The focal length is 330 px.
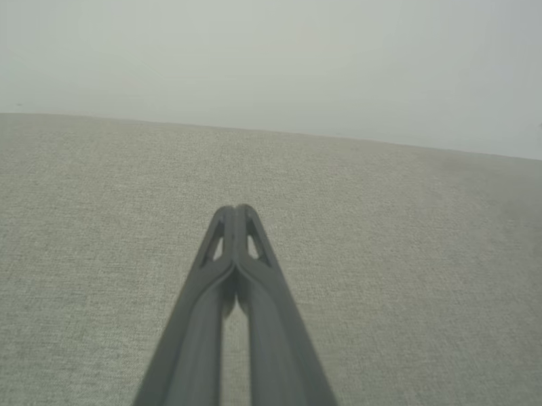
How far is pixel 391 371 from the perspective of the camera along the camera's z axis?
215 mm

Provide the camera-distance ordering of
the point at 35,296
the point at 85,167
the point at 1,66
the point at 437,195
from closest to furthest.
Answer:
the point at 35,296
the point at 85,167
the point at 437,195
the point at 1,66

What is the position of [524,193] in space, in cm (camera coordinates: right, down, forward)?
(32.4, -1.2, 43.7)

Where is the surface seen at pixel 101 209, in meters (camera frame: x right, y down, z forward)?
(-0.146, 0.006, 0.279)

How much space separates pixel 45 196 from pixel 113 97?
408 millimetres

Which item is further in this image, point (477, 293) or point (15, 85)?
point (15, 85)

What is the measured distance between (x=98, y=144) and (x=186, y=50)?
0.301 m

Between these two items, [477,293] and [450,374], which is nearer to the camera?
[450,374]

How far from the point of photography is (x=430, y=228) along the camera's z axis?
1.096 feet

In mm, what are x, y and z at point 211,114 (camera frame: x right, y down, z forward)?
(-119, -181, 660)

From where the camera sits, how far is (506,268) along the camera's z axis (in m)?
0.304

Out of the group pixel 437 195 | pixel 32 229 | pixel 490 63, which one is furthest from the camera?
pixel 490 63

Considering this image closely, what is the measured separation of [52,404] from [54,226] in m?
0.140

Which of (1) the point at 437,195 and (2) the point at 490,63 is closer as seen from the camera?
(1) the point at 437,195

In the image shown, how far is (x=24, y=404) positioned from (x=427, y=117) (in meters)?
0.785

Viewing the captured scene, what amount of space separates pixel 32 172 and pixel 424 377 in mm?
372

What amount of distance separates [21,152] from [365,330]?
0.378 metres

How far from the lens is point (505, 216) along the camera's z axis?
377mm

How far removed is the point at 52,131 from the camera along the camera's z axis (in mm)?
397

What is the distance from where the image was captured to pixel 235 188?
33.7cm

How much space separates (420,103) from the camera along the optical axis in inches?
27.74

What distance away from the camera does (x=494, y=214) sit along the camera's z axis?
0.377 metres

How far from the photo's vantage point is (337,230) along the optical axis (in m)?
0.308
